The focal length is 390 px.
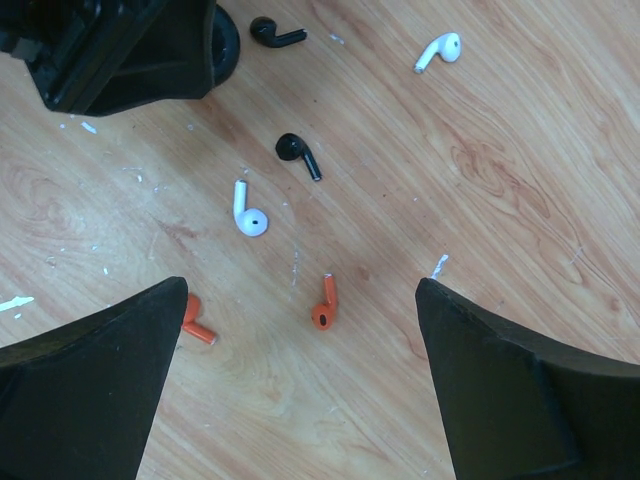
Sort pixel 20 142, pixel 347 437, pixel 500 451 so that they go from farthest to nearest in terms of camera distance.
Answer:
pixel 347 437 → pixel 20 142 → pixel 500 451

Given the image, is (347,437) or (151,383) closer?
(151,383)

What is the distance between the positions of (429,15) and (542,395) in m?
0.246

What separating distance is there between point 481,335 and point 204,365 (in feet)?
0.571

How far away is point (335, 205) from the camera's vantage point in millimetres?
236

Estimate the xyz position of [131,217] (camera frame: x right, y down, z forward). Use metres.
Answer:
(-0.104, -0.011, 0.216)

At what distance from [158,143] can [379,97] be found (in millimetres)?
134

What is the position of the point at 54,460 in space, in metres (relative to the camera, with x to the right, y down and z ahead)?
(-0.053, 0.045, 0.078)

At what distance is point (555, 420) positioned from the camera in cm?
6.5

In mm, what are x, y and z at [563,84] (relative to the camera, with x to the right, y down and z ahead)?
(167, -104, 262)

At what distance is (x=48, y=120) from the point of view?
0.685 ft

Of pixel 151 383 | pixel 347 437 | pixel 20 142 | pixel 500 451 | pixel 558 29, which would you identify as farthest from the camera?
pixel 558 29

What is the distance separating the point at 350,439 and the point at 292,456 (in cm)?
3.7

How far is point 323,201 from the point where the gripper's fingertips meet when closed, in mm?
95

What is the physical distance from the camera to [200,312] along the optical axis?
22.3 centimetres

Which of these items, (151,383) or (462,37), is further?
(462,37)

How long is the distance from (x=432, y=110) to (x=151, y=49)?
16.9 cm

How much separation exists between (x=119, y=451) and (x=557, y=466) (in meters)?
0.102

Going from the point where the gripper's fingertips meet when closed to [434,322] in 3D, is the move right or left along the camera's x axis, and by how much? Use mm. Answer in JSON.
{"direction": "right", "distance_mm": 46}

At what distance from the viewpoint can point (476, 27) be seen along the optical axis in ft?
0.822

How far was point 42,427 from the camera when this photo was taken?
0.239ft

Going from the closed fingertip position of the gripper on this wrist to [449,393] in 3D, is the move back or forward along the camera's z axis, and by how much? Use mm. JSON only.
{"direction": "back", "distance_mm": 33}

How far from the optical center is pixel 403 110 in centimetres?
24.3

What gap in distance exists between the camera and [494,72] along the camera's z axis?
25.3 cm

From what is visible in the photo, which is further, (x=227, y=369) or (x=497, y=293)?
(x=497, y=293)

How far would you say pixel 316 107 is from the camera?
0.766 feet

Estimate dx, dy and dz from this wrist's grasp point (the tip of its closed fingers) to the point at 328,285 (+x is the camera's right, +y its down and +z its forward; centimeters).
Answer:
(1.3, 0.9, 8.2)
